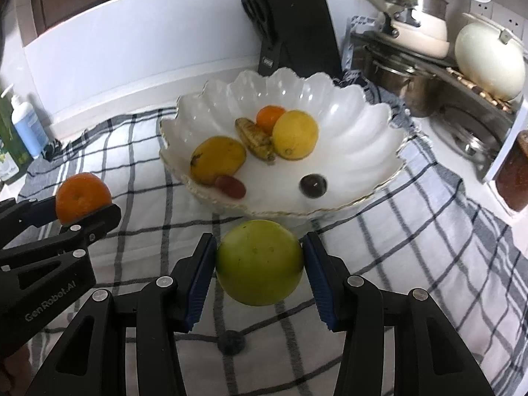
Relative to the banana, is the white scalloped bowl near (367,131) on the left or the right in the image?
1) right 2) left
1
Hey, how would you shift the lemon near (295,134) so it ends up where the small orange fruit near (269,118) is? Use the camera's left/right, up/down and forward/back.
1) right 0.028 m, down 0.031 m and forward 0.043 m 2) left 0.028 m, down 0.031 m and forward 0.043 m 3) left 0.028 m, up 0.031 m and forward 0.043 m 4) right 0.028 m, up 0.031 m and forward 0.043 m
3
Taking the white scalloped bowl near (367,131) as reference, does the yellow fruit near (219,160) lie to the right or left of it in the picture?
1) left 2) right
1
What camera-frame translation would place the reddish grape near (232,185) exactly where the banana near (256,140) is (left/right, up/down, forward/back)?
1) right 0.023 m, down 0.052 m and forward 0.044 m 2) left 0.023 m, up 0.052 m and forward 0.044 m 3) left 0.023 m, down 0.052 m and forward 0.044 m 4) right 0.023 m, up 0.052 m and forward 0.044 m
4
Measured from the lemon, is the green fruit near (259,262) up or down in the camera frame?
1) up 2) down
2
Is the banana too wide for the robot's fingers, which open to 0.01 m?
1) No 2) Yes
2
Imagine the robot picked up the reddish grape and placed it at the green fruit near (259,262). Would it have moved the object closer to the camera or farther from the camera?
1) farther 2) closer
2
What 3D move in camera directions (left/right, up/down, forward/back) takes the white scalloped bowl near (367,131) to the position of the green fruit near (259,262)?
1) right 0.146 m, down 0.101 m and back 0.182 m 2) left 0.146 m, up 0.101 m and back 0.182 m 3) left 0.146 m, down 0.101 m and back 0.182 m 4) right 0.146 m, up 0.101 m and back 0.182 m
3
